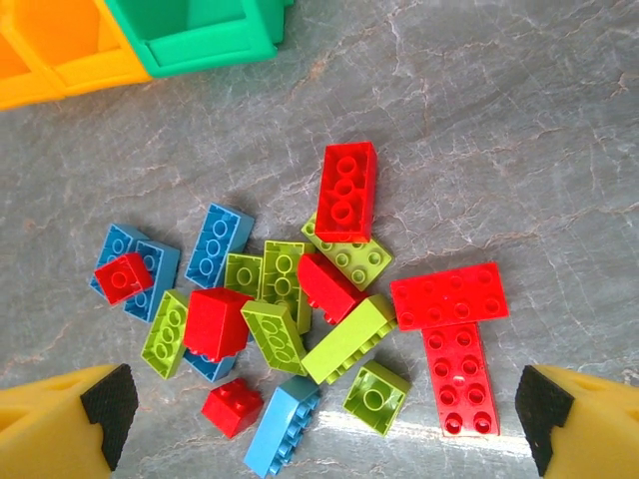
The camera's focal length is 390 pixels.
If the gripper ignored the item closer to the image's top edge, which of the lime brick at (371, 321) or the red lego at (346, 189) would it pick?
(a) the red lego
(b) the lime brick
b
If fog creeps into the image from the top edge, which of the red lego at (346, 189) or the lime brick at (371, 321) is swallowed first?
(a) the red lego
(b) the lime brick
a
